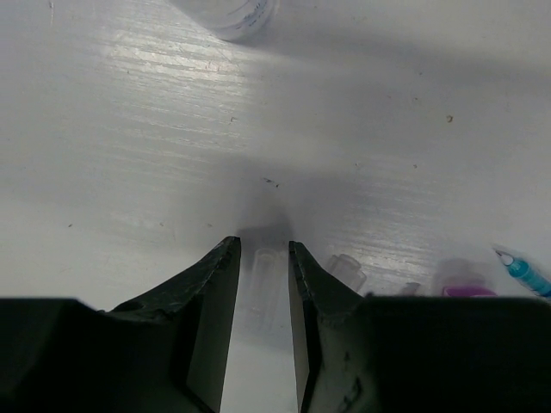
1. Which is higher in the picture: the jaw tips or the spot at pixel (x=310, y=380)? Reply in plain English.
In the picture, the jaw tips appear higher than the spot at pixel (x=310, y=380).
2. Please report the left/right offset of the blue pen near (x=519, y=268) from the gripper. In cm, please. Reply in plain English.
Centering the tool tip on the blue pen near (x=519, y=268) calls for a sideways translation of 12.0 centimeters to the right.
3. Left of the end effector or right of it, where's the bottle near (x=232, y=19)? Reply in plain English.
Compared with the jaws, the bottle near (x=232, y=19) is off to the left.
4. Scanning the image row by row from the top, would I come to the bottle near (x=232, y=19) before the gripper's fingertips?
Yes.
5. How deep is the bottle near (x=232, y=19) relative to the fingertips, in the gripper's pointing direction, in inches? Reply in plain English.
The forward offset of the bottle near (x=232, y=19) from the gripper's fingertips along the gripper's pointing direction is 2.1 inches.
